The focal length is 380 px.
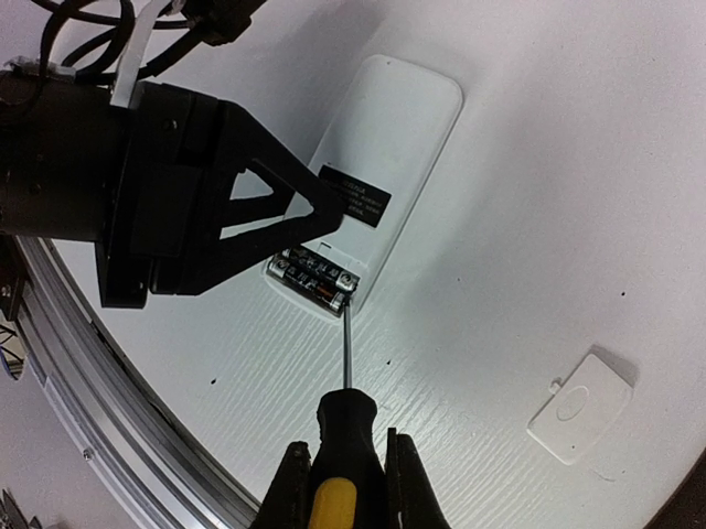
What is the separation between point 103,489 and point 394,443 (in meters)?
0.32

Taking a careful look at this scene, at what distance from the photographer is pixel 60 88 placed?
0.283 ft

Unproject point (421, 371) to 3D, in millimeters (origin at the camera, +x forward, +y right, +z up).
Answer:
(177, 37, -52)

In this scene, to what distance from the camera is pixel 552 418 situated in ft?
0.50

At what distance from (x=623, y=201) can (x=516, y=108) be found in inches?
2.77

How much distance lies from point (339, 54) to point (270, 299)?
147 mm

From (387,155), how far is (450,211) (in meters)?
0.04

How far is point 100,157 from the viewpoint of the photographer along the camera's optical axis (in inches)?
3.72

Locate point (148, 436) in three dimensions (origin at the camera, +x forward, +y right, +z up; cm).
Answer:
(22.8, -14.1, -12.3)

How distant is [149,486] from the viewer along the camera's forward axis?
8.80 inches

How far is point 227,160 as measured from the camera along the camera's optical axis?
11.2 centimetres

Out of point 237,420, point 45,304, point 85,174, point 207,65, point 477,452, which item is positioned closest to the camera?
point 85,174

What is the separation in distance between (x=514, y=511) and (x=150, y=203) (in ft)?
0.70

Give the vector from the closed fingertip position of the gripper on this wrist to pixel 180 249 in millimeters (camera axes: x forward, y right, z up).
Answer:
(16, -50, 57)

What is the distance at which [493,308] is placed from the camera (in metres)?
0.17

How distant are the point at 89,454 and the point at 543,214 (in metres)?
0.37

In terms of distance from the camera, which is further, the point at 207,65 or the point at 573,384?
the point at 207,65

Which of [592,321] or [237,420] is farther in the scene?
[237,420]

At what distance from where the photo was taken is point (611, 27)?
147mm

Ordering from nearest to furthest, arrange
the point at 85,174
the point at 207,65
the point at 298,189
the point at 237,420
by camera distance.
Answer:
the point at 85,174 → the point at 298,189 → the point at 237,420 → the point at 207,65

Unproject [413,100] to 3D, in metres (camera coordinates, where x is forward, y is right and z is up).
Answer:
(0.170, 0.033, 0.079)

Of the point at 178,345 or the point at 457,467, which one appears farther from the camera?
the point at 178,345

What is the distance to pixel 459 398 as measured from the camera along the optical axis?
0.560 ft

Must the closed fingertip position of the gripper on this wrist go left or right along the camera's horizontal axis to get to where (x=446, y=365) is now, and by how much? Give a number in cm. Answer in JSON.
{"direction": "right", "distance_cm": 4.9}

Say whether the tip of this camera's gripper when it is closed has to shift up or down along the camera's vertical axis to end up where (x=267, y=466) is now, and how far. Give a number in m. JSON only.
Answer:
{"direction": "down", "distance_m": 0.070}

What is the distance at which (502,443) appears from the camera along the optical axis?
6.38 inches

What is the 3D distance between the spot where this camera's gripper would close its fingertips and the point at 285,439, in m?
0.12
